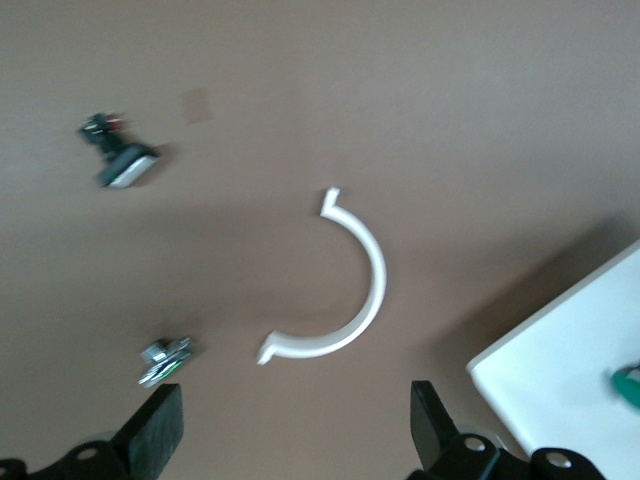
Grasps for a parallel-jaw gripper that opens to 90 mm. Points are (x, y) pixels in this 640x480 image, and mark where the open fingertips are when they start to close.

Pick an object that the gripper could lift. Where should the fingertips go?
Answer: [[97, 101], [134, 197]]

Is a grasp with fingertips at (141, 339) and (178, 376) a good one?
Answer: Yes

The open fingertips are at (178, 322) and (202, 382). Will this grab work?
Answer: No

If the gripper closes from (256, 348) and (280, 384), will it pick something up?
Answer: No

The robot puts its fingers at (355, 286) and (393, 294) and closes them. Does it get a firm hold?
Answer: Yes

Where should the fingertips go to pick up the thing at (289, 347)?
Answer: [[355, 300], [383, 310]]

